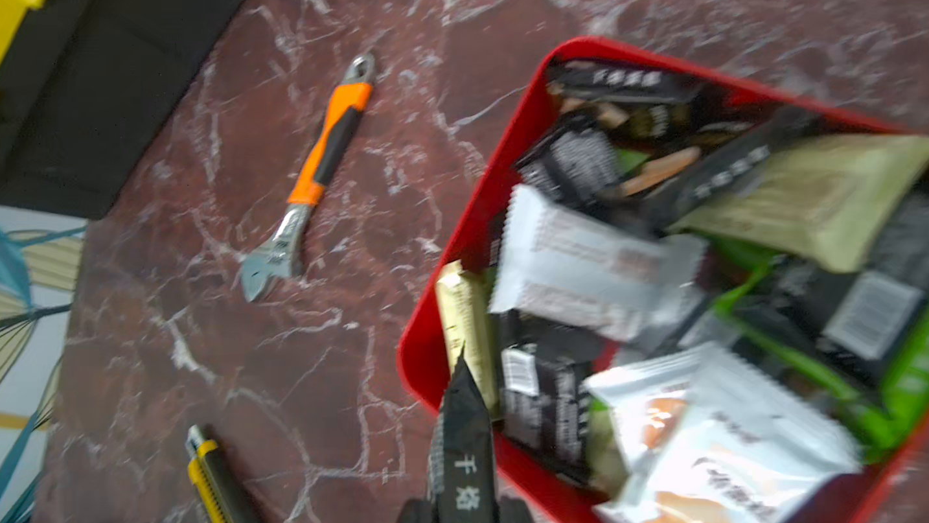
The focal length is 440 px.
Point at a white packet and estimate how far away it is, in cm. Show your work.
Position in the image: (599, 279)
Edges: (501, 247), (685, 289)
Size in the image = sqrt((685 - 501)**2 + (289 - 247)**2) = 189 px
Actual size ~ 8.8 cm
Depth = focal length * actual size / size in the image = 440 * 8.8 / 189 = 20.5 cm
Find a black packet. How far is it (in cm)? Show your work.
Position in the image: (845, 317)
Edges: (807, 355), (915, 186)
Size in the image = sqrt((915 - 807)**2 + (355 - 186)**2) = 201 px
Actual size ~ 6.9 cm
Depth = focal length * actual size / size in the image = 440 * 6.9 / 201 = 15.1 cm
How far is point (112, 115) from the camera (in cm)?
42.0
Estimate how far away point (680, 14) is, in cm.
24.1
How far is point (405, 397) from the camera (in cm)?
29.1
